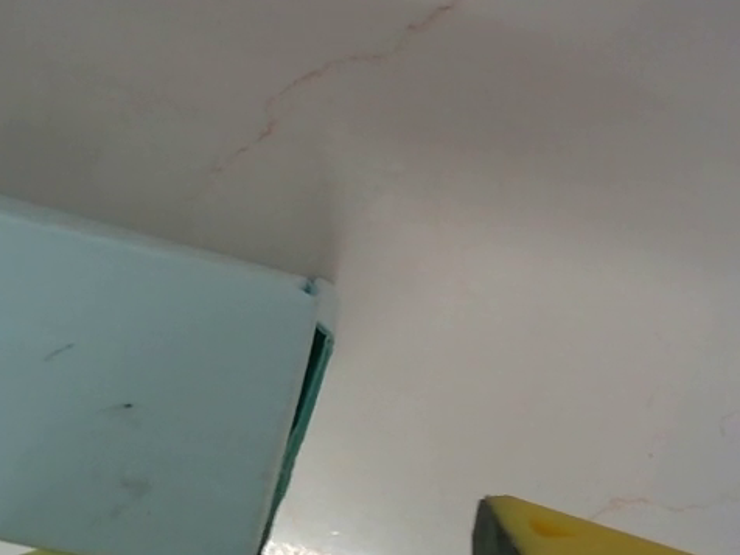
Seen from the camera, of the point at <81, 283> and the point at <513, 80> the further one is the point at <513, 80>.
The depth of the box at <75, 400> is 69 mm.
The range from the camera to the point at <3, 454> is 67 mm.
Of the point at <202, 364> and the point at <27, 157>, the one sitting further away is the point at <27, 157>.
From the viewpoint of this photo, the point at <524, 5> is 184 mm away.
